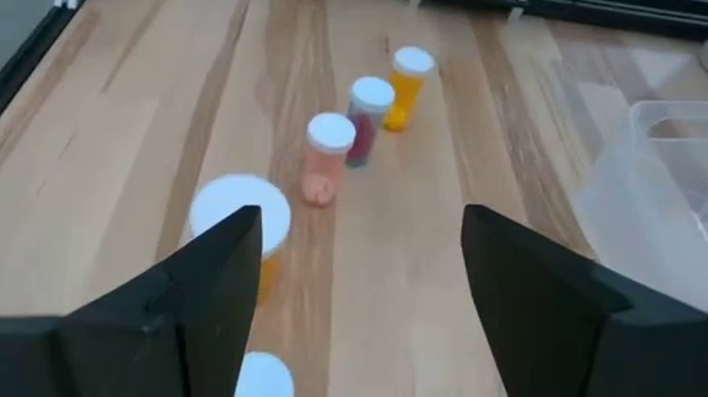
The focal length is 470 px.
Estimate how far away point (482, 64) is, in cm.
42.9
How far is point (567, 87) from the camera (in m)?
0.421
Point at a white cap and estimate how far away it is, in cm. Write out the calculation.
Location: (331, 130)
Edge pixels: (307, 133), (354, 133)
Size in the image = 354 − 307 = 47 px
Physical size ≈ 2.6 cm
Distance from the camera = focal length × physical size / size in the image = 470 × 2.6 / 47 = 26.0 cm
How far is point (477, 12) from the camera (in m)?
0.491
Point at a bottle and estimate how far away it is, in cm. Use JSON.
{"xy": [369, 92], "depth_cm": 28.6}
